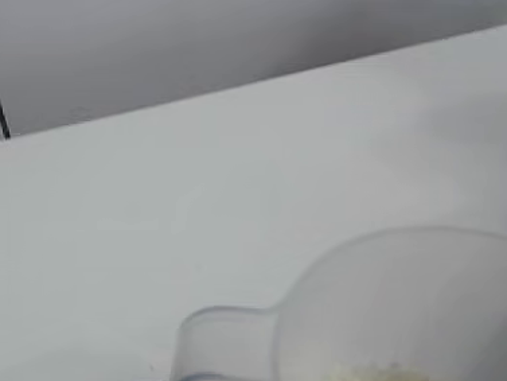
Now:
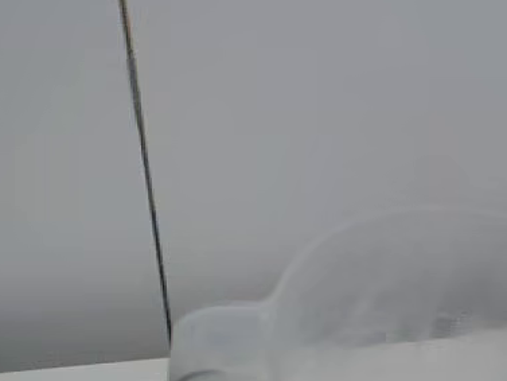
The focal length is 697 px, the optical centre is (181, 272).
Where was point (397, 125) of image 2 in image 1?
out of view
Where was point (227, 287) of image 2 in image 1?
[62, 45]
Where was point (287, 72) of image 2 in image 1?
out of view
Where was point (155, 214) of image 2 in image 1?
out of view
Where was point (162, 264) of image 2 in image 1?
out of view
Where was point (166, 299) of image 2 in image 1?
out of view
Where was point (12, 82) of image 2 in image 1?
out of view
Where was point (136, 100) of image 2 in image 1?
out of view
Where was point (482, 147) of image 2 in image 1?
out of view
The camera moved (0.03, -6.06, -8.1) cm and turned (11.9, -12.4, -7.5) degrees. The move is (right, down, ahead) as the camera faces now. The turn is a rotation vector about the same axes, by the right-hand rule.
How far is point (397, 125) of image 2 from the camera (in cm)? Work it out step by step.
Same point in image 1: out of view, so can't triangulate
Depth by eye ≈ 46.1 cm
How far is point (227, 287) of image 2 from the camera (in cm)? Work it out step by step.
Same point in image 1: (62, 45)
Lens distortion: small
Without the rotation = (62, 45) rotated by (-11.9, 12.4, 7.5) degrees = (236, 195)
Shift in y = 195 − 287 = -92 px
Pixels from centre = 195 − 272 = -77 px
Depth = (focal length × move down − pixels from centre × move ahead) / shift = (697 × (-6.06) − (-77) × (-8.1)) / (-92) = (-4223.82 − 623.7) / (-92) = -4847.52 / (-92) = 52.7 cm
